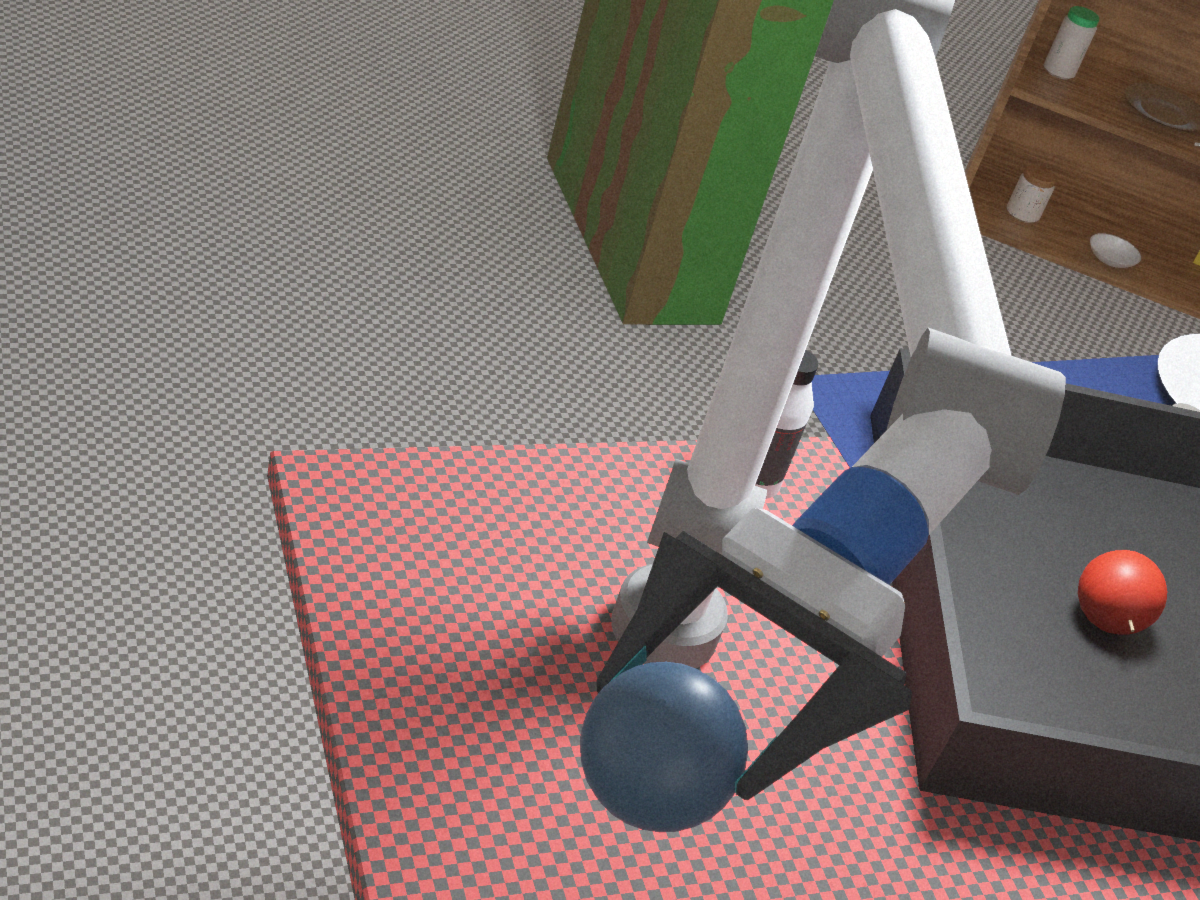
Q1. How long would a straight line from point (490, 622) to the ball @ (663, 747) be? Use a full sentence.
A1. Measured in 3D, the distance from point (490, 622) to the ball @ (663, 747) is 53.2 centimeters.

Q2. How long would a straight line from point (879, 426) to point (902, 487) be? Use a full sentence.
A2. Measured in 3D, the distance from point (879, 426) to point (902, 487) is 69.3 centimeters.

Q3. How long would a straight line from point (764, 386) to point (1056, 809) be? Use a full sentence.
A3. Measured in 3D, the distance from point (764, 386) to point (1056, 809) is 36.4 centimeters.

Q4. How long would a straight line from point (1118, 340) to point (648, 503) be? Use a full sentence.
A4. Measured in 3D, the distance from point (1118, 340) to point (648, 503) is 202.5 centimeters.

